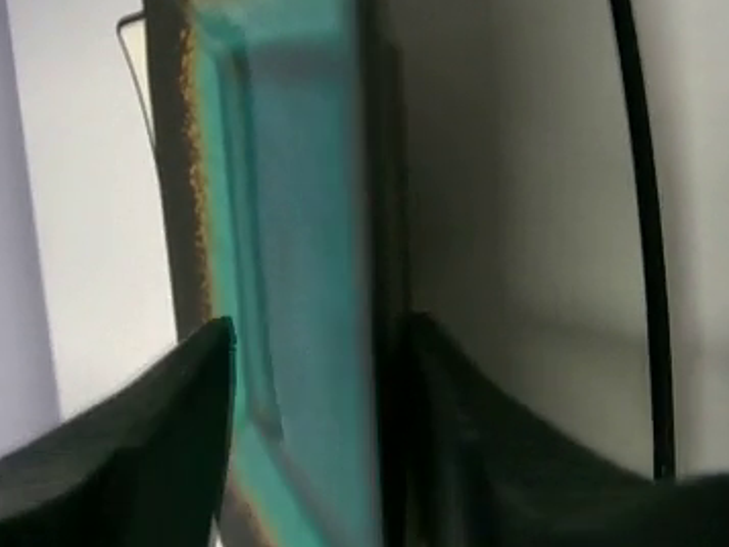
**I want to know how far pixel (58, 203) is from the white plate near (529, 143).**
35.8cm.

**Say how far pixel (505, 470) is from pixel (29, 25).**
45.9cm.

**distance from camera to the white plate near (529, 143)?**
17.5cm.

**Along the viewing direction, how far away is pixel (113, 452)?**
8.6cm.

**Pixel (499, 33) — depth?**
17.6cm.

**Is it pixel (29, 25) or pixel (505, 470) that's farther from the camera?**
Pixel (29, 25).

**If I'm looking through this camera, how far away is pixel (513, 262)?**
18.4cm.

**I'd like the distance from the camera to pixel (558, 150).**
16.9cm.

